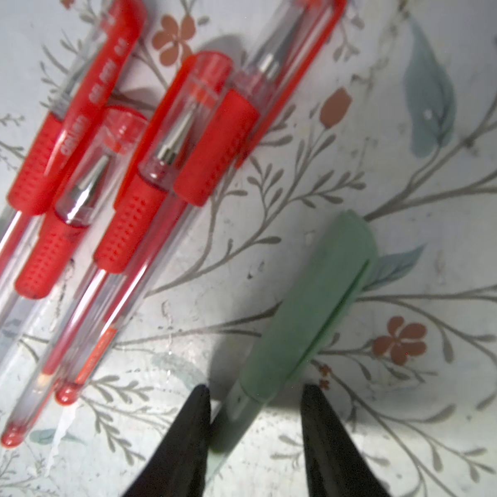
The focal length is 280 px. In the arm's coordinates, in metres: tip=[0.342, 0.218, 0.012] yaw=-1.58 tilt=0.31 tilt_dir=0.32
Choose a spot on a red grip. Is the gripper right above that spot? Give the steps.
Red grip: pixel (232, 123)
Going straight down, the gripper lands at: (261, 402)
Offset right in the picture: about -0.007 m
Offset up in the picture: about 0.083 m
Picture right, in the arm's axes = (cos(yaw), sin(yaw)) = (cos(-1.58), sin(-1.58)) = (-0.009, -1.000)
Picture up, in the arm's axes = (-sin(yaw), cos(yaw)) = (1.000, -0.009)
Move = offset right * picture right + offset up * picture up = -0.007 * (-0.009, -1.000) + 0.083 * (1.000, -0.009) = (0.083, 0.006) m
New position = tip + move = (0.342, 0.218) + (0.083, 0.006) = (0.425, 0.224) m
Distance to move = sqrt(0.083^2 + 0.006^2) = 0.083 m
Lined up (within 0.02 m)? 0.083 >= 0.02, so no
